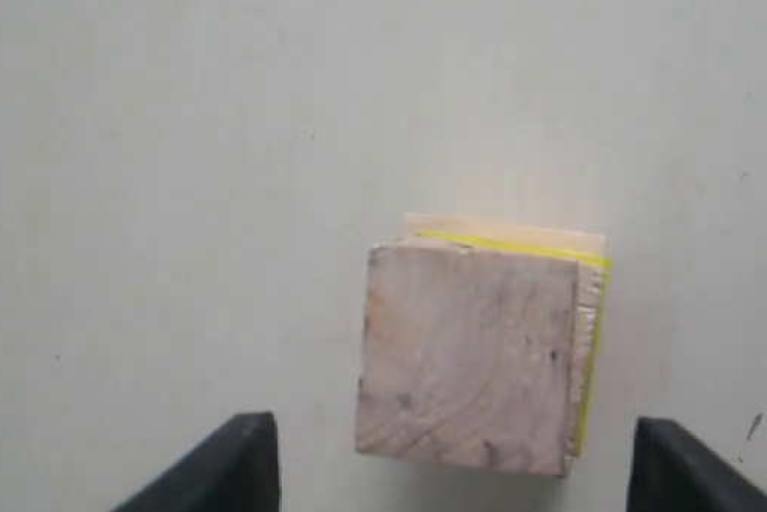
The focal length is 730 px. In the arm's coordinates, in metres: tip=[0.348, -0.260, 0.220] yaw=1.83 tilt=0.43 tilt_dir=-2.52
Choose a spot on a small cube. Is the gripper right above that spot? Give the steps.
Small cube: pixel (467, 326)
Going straight down, the gripper lands at: (474, 454)
Gap right in the picture ≈ -0.001 m
Gap up in the picture ≈ 0.022 m
Picture right, in the arm's axes = (cos(yaw), sin(yaw)) = (cos(1.83), sin(1.83)) = (-0.256, 0.967)
Picture up, in the arm's axes = (-sin(yaw), cos(yaw)) = (-0.967, -0.256)
Move = gap right * picture right + gap up * picture up = -0.001 * (-0.256, 0.967) + 0.022 * (-0.967, -0.256) = (-0.021, -0.007) m
Goal = tip + move = (0.348, -0.260) + (-0.021, -0.007) = (0.327, -0.267) m
Length of the move = sqrt((-0.021)^2 + (-0.007)^2) = 0.022 m
Lined up (within 0.02 m)? 0.022 >= 0.02, so no
